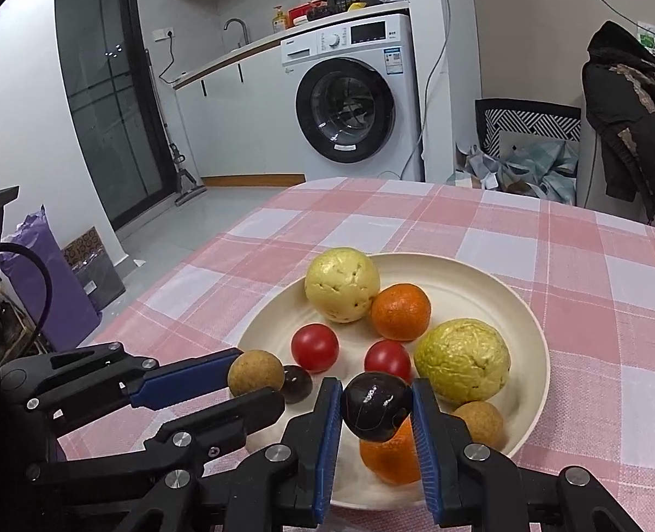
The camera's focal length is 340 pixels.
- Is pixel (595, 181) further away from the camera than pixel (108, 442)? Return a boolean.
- true
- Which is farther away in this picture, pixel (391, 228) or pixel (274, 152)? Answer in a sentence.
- It would be pixel (274, 152).
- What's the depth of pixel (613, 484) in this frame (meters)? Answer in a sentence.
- The depth is 0.097 m.
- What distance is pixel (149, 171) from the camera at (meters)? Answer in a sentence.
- It's roughly 2.143 m from the lens.
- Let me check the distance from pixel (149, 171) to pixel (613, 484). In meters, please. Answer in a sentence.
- It's about 2.653 m.
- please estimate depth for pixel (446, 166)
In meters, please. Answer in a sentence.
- It's about 1.273 m away.
